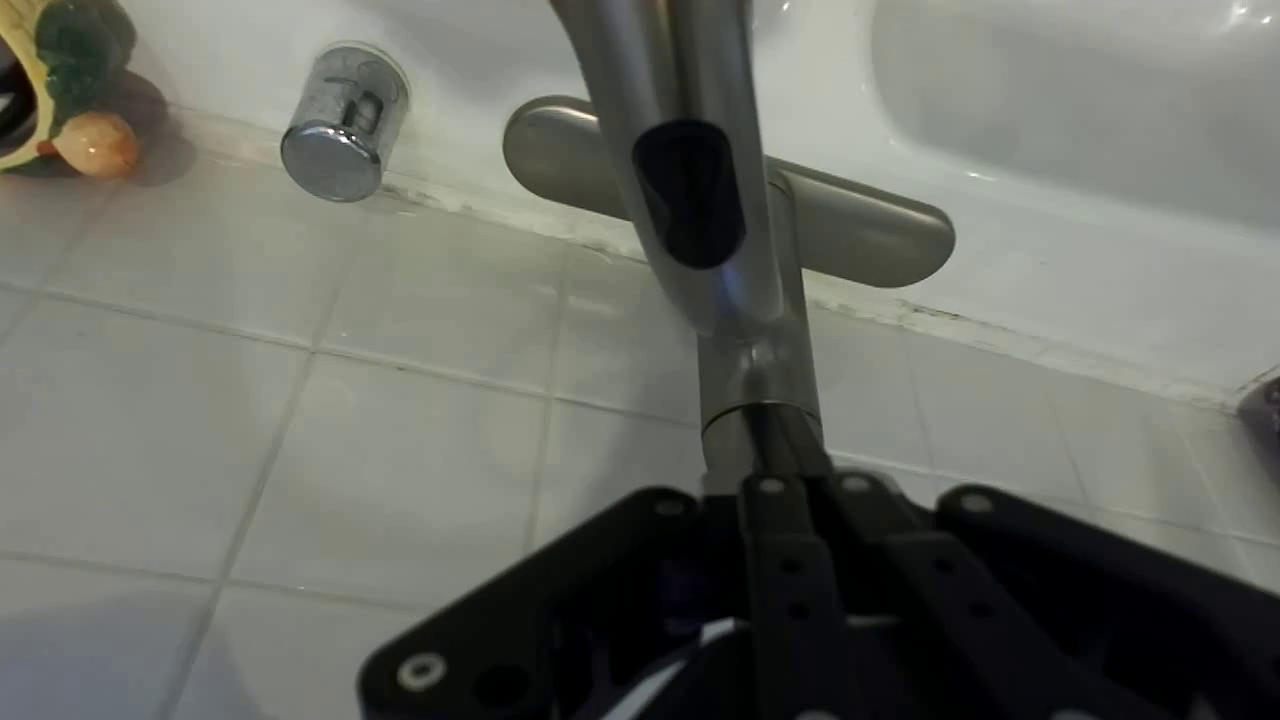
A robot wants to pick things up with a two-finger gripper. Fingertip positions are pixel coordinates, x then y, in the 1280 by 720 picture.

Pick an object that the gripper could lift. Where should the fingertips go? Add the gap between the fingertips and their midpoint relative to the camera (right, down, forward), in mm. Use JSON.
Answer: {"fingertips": [[277, 85], [416, 160]], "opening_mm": 63, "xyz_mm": [-132, -107, 328]}

